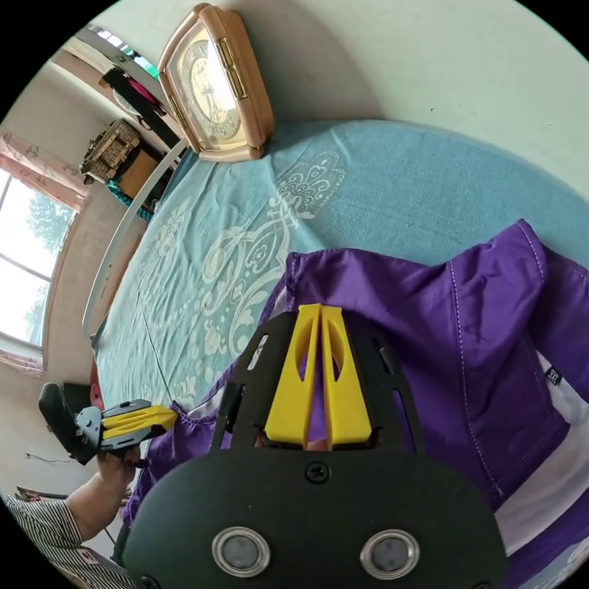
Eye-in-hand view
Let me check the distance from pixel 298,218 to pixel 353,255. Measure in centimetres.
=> 9.0
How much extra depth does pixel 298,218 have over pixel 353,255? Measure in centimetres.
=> 6.6
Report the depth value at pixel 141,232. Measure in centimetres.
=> 177.8
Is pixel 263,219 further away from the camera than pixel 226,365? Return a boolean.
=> true
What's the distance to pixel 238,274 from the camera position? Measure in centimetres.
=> 22.6
